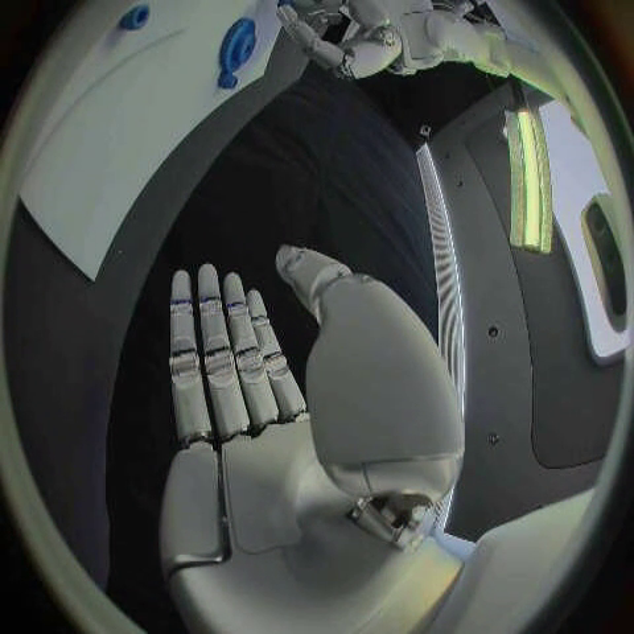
the surface at (445, 217) depth (from camera) (feet): 4.9
the surface at (451, 230) camera depth (feet): 4.7
lens-to-surface at (423, 182) distance (feet): 5.8
straight-line distance the surface at (445, 217) to the surface at (423, 182) (feet): 1.9
